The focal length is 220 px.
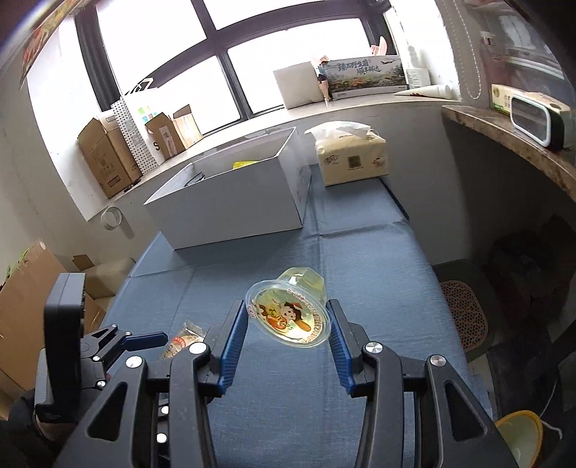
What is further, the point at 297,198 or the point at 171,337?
the point at 297,198

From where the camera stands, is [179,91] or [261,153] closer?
[261,153]

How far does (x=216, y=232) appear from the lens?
379mm

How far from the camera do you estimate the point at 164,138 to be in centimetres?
78.4

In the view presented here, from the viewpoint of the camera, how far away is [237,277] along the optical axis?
1.008ft

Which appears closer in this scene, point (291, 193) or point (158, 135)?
point (291, 193)

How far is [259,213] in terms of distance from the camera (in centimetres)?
33.8

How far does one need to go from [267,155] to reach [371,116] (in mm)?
271

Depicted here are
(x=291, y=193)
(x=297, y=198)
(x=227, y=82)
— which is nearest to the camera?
(x=291, y=193)

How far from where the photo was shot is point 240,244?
0.37 metres

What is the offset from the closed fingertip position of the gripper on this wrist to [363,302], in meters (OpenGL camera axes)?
(0.082, -0.018, -0.085)

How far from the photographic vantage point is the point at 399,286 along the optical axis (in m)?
0.21

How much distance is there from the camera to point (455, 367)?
0.13m

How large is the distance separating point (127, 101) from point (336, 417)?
3.779ft

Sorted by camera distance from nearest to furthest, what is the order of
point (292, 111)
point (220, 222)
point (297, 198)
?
point (297, 198), point (220, 222), point (292, 111)

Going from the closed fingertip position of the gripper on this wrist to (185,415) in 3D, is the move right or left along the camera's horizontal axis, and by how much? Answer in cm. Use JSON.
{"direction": "left", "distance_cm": 2.8}

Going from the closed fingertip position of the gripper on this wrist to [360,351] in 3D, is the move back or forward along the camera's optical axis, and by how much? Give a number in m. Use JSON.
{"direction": "back", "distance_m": 0.056}

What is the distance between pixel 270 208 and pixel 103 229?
2.873 ft

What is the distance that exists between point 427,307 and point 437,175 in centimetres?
51.3

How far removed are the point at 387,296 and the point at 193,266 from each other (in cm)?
30.5

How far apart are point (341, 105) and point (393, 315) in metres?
0.54

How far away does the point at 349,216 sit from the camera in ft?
1.08

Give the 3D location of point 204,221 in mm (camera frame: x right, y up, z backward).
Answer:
(-138, 49, -365)

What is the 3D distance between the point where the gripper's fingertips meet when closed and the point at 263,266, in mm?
179

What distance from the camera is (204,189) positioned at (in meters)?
0.32

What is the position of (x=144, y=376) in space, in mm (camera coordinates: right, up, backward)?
(-49, -45, -57)

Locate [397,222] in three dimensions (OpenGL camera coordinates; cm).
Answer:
(16.1, 3.8, -28.3)
